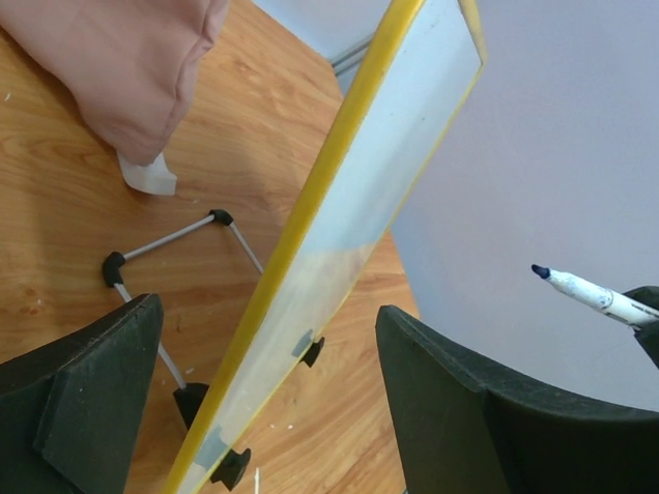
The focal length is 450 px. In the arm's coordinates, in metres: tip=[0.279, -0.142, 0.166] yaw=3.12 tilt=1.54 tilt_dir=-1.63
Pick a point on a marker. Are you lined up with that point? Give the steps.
Marker: pixel (598, 297)
Going straight down, the gripper lands at: (266, 308)
Gap right in the picture ≈ 0.088 m
Gap up in the picture ≈ 0.013 m
Picture right, in the arm's axes = (cos(yaw), sin(yaw)) = (cos(3.12), sin(3.12)) = (-1.000, 0.022)
Picture up, in the arm's axes = (-sin(yaw), cos(yaw)) = (-0.022, -1.000)
Move = gap right × picture right + gap up × picture up = 0.088 × (-1.000, 0.022) + 0.013 × (-0.022, -1.000) = (-0.088, -0.011) m
New position = tip + move = (0.279, -0.142) + (-0.088, -0.011) = (0.191, -0.153) m
Distance to move = √((-0.088)² + (-0.011)²) = 0.089 m
Lined up (within 0.02 m)? 0.089 ≥ 0.02, so no
